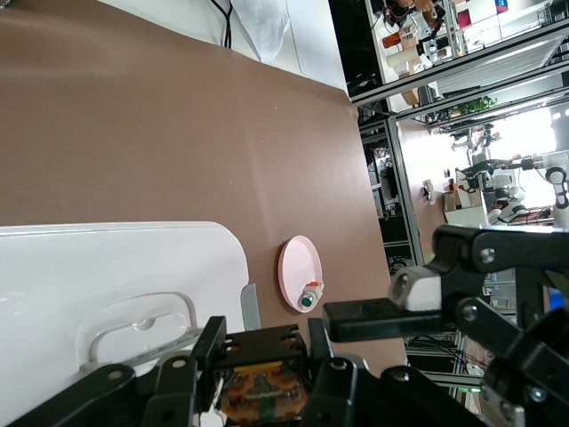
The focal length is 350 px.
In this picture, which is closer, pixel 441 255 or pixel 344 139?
pixel 441 255

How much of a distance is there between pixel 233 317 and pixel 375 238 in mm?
995

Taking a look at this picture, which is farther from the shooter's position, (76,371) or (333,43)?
(333,43)

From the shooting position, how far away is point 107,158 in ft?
1.570

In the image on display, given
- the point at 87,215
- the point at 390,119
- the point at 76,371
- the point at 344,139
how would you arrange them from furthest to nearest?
the point at 390,119, the point at 344,139, the point at 87,215, the point at 76,371

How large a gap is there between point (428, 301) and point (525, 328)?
0.066 meters

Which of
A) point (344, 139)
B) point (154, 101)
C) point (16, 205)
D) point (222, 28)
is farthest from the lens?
point (344, 139)

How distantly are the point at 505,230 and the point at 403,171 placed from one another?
6.250 ft

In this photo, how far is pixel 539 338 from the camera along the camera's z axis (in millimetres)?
141

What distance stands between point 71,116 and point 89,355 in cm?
32.0

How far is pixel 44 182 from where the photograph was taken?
408 millimetres

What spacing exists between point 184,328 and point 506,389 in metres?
0.302

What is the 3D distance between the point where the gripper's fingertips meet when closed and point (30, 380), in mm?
198

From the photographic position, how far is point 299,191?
90.3 cm

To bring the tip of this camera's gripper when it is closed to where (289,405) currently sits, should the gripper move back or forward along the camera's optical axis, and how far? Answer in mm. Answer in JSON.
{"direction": "back", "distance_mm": 38}

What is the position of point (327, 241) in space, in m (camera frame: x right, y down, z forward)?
(0.115, 0.069, 0.990)

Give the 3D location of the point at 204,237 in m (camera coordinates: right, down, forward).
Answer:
(-0.097, 0.023, 0.406)

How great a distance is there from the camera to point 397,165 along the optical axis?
194.7cm

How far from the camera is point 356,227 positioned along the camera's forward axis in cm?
119.2

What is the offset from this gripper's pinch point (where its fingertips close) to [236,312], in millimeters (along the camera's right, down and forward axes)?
(-53, 56, 262)

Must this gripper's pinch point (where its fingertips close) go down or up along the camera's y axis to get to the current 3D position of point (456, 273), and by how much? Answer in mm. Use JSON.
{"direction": "up", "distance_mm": 39}

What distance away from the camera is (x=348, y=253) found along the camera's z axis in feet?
3.591

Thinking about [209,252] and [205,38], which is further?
[205,38]

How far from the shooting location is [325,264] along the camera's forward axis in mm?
964

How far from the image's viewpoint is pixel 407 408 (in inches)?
3.79

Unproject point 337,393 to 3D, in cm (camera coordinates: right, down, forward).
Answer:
(1.4, 4.9, 9.5)

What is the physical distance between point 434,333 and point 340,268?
2.936 feet
